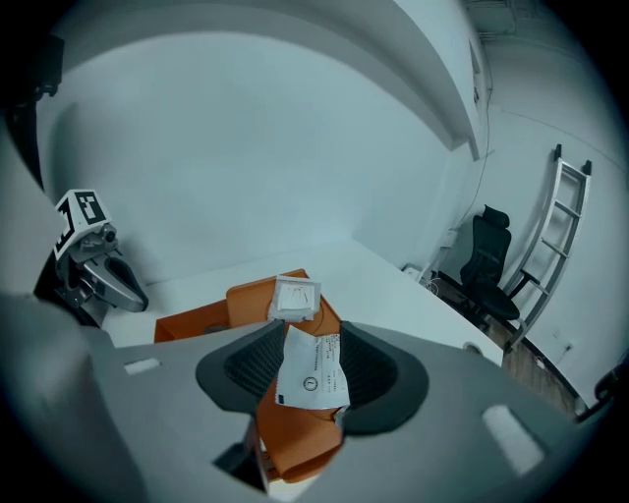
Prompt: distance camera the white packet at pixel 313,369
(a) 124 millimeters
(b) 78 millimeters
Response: (a) 124 millimeters

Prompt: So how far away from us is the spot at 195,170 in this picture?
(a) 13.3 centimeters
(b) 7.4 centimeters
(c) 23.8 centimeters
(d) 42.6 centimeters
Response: (c) 23.8 centimeters

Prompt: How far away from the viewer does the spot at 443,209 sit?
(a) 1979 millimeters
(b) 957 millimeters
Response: (b) 957 millimeters

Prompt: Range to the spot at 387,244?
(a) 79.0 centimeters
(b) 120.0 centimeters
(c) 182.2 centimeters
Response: (a) 79.0 centimeters

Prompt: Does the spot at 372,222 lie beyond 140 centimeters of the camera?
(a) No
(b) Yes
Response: (a) No

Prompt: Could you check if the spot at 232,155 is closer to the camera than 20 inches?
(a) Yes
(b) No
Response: (a) Yes

